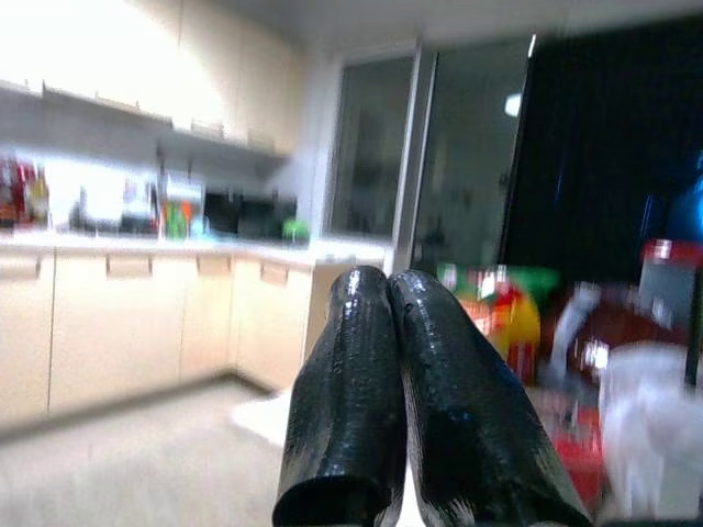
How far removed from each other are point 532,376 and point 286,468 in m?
0.402

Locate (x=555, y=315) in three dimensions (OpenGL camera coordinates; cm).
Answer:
(20.1, -5.7, -43.1)

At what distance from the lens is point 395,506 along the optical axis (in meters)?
0.061

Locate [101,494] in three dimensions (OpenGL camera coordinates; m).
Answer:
(-0.174, -0.166, -0.307)

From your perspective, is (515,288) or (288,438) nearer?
(288,438)

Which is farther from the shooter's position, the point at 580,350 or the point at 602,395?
the point at 580,350

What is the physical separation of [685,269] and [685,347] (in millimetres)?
99

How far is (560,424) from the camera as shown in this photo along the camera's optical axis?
1.086 feet

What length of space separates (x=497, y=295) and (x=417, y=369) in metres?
0.446

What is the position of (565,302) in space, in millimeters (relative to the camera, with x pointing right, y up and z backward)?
(221, -46, -452)

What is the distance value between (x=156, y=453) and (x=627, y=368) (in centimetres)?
36.8

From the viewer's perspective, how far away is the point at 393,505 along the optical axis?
0.198ft

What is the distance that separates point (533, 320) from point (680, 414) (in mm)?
188

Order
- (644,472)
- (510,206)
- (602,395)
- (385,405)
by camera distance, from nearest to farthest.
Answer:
(385,405), (644,472), (602,395), (510,206)

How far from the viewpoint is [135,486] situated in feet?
1.050

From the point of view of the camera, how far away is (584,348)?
38.5cm

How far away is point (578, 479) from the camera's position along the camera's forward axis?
271 mm

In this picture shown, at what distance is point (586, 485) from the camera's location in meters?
0.271

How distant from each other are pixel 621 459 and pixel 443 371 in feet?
0.853

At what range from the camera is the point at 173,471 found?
1.126 ft

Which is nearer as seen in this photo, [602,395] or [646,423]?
[646,423]

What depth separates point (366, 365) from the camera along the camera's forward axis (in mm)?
64

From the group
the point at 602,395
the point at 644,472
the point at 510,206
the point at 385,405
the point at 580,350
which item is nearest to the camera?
the point at 385,405
